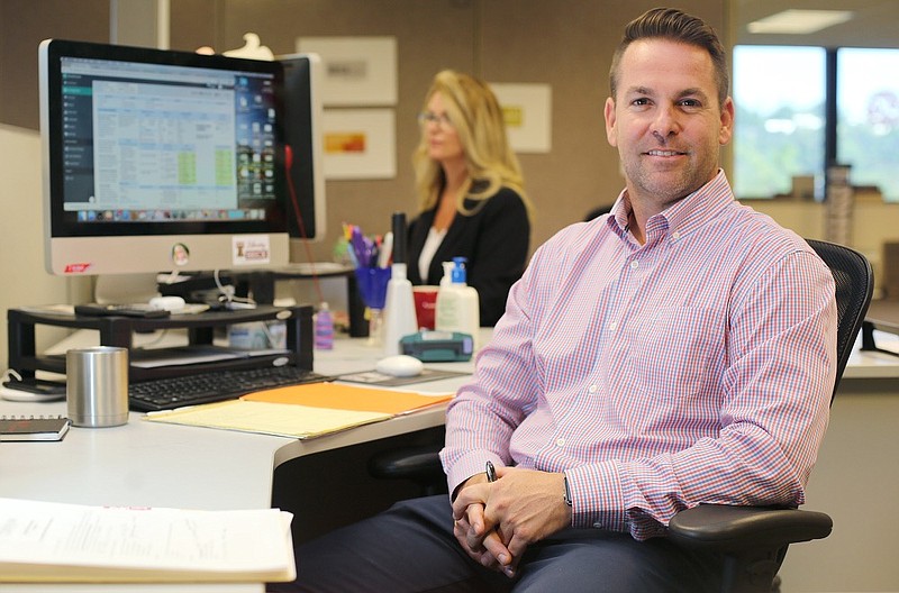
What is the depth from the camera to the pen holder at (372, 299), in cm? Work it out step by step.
Edges: (372, 266), (372, 341)
Physical span across the line of sight ≈ 18.5 cm
Apparent span = 341 - 266 = 75 px
Focal length ≈ 1030 px
Distance from the camera = focal length · physical span / apparent span = 1030 · 18.5 / 75 = 254.1 cm
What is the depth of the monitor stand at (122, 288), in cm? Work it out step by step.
Edges: (94, 290), (156, 287)
Physical span across the line of sight ≈ 14.0 cm
Apparent span = √((156 - 94)² + (290 - 287)²) = 62 px
Distance from the camera = focal length · physical span / apparent span = 1030 · 14.0 / 62 = 232.6 cm
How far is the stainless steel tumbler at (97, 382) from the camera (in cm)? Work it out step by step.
Edges: (98, 346), (98, 428)
Physical span across the line of sight ≈ 12.0 cm
Apparent span = 428 - 346 = 82 px
Distance from the camera = focal length · physical span / apparent span = 1030 · 12.0 / 82 = 150.7 cm
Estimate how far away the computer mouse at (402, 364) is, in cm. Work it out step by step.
Edges: (375, 366), (424, 366)
Physical span across the line of sight ≈ 9.5 cm
Apparent span = 424 - 375 = 49 px
Distance from the camera = focal length · physical span / apparent span = 1030 · 9.5 / 49 = 199.7 cm
